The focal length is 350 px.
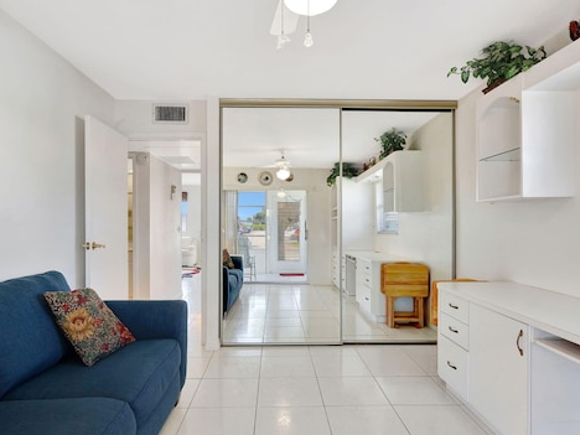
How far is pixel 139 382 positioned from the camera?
5.27ft

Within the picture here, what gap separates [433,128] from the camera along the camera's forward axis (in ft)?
12.8

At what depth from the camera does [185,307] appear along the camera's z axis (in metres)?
2.38

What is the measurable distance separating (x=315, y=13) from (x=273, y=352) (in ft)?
9.38

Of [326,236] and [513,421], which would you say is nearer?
[513,421]

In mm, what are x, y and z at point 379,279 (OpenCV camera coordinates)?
(1063, 746, 4155)

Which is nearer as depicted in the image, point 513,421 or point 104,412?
point 104,412

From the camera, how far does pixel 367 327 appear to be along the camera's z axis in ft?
13.3

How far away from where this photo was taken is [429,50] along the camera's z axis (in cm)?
258

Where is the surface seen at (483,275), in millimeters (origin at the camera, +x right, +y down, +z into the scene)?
(1665, 508, 3029)

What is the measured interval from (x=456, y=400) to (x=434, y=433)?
0.49 m

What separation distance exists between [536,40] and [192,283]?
21.8 feet

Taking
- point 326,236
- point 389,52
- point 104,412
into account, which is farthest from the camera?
point 326,236

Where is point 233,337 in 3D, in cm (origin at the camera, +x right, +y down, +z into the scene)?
(-61, 130, 368)

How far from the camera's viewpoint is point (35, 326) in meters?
1.76

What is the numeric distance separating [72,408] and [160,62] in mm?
2437

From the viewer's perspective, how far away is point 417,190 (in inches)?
162

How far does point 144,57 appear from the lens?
267cm

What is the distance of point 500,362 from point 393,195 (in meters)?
2.54

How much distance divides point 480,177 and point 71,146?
10.6 ft

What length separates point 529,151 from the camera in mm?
2161

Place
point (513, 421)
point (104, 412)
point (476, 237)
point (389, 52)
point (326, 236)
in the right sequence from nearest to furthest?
1. point (104, 412)
2. point (513, 421)
3. point (389, 52)
4. point (476, 237)
5. point (326, 236)

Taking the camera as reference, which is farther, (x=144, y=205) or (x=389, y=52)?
(x=144, y=205)
